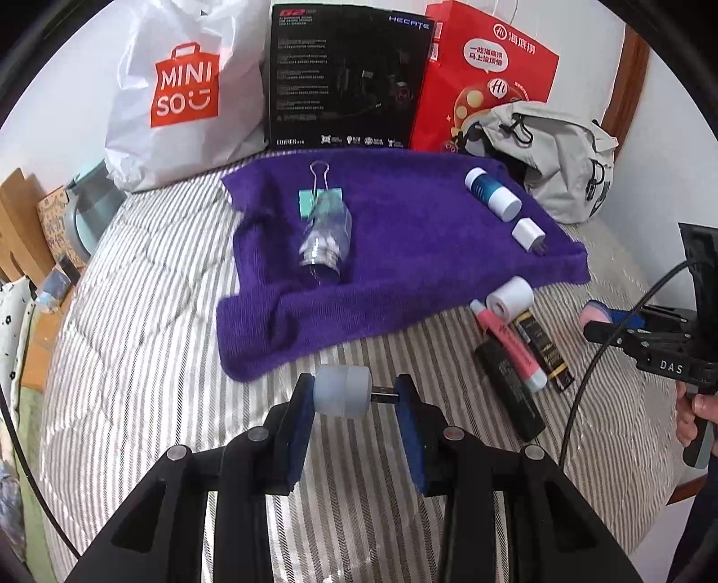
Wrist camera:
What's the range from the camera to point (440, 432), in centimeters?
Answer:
7.2
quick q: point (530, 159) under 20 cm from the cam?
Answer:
No.
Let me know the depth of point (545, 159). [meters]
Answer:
0.288
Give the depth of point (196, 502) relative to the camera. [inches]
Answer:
1.9
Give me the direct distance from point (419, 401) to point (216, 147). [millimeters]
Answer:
357
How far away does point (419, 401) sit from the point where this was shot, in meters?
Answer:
0.091
